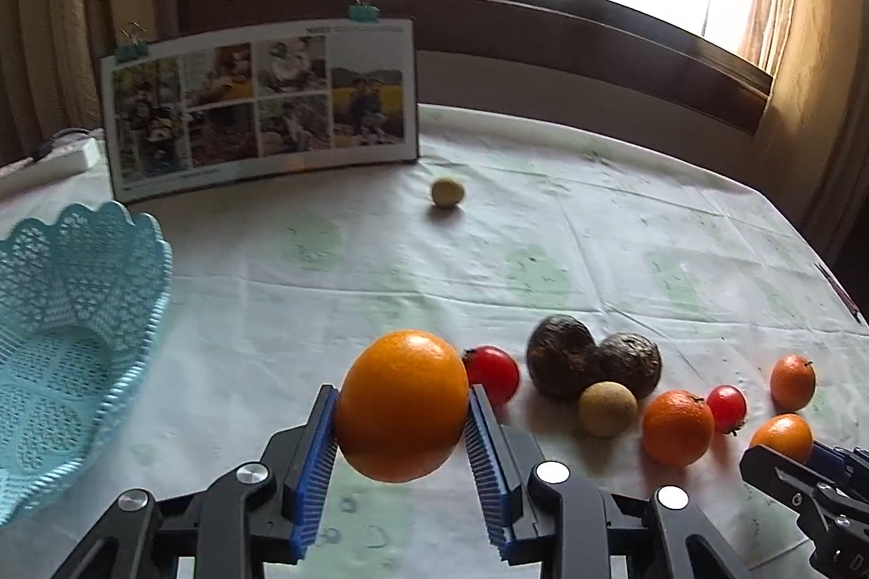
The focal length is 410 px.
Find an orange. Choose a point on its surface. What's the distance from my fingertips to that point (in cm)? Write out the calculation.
Where the fingertips would meet: at (398, 401), depth ≈ 13.1 cm
Orange: at (404, 392), depth ≈ 10.7 cm
Forward = object depth - fingertip depth = 10.7 - 13.1 = -2.4 cm
Right of the fingertips ≈ 0.2 cm
Down from the fingertips ≈ -0.9 cm
Total distance = sqrt(forward^2 + right^2 + down^2) = sqrt((-2.4)^2 + 0.2^2 + (-0.9)^2) = 2.6 cm
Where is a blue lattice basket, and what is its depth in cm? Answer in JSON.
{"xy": [70, 370], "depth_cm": 17.0}
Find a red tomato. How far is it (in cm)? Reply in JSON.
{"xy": [489, 368], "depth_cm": 17.4}
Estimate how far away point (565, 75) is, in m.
0.629
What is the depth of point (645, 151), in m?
0.437
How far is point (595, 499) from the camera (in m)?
0.068
